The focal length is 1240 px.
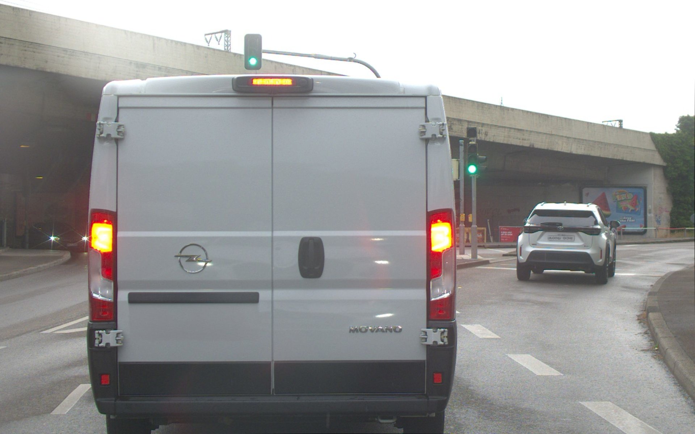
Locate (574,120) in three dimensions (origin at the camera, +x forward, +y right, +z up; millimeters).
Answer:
(62728, 11596, 4647)

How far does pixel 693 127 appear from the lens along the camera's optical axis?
244ft

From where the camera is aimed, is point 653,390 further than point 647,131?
No

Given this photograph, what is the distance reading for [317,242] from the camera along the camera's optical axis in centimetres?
668

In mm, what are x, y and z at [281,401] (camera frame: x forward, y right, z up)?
(6704, -346, -1014)

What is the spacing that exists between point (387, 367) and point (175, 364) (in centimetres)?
114

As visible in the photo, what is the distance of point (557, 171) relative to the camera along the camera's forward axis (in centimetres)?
6671

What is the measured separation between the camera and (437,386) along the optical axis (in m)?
6.36

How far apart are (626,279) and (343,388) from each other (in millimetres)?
19600

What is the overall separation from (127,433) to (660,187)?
67.6 m

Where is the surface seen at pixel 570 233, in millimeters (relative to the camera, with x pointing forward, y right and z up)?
(23573, 4282, -393)

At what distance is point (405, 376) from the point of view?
261 inches

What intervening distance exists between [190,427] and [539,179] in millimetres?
65978

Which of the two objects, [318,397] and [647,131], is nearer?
[318,397]

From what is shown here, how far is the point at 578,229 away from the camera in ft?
77.2

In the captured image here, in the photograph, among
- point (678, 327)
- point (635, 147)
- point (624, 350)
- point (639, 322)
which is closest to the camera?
point (624, 350)

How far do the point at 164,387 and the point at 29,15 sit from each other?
3197cm

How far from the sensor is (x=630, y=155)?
67.7m

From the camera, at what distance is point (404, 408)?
21.7 feet

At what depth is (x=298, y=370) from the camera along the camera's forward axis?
262 inches

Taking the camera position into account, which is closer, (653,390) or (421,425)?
(421,425)

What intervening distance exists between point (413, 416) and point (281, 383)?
729 millimetres

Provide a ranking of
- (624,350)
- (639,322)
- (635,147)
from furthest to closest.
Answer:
1. (635,147)
2. (639,322)
3. (624,350)
